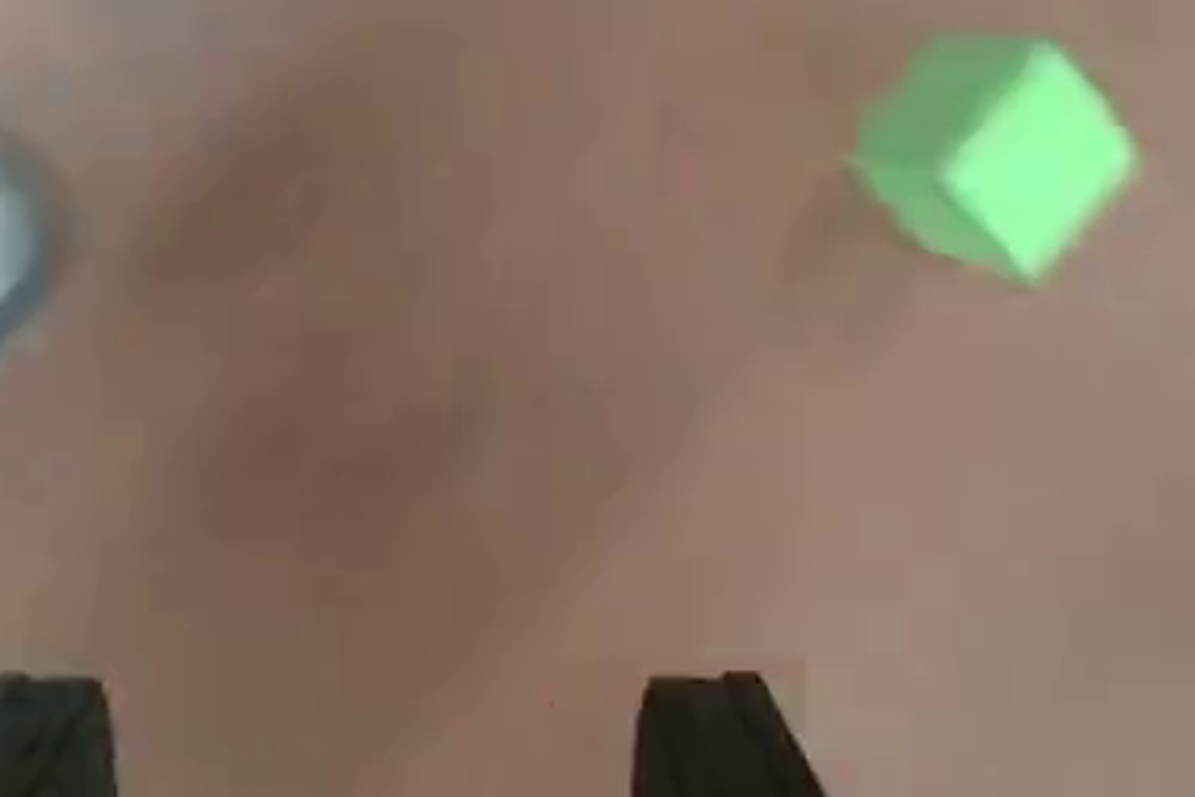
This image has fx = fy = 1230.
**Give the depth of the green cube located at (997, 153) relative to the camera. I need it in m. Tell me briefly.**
From the viewpoint of this photo, the green cube located at (997, 153) is 0.416 metres away.

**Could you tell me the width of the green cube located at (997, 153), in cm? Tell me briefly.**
The real width of the green cube located at (997, 153) is roughly 8.4 centimetres.

